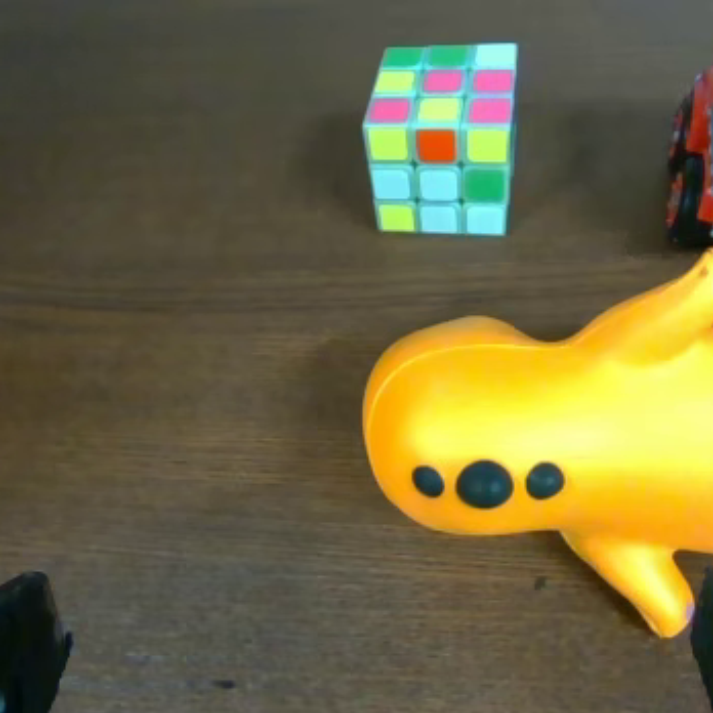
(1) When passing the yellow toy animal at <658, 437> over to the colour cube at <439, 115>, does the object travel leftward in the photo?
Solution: yes
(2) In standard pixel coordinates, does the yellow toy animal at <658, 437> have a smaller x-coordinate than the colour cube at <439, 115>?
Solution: no
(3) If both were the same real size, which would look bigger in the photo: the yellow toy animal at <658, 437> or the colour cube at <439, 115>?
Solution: the yellow toy animal
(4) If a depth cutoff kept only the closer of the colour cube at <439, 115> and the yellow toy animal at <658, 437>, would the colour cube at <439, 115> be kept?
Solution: no
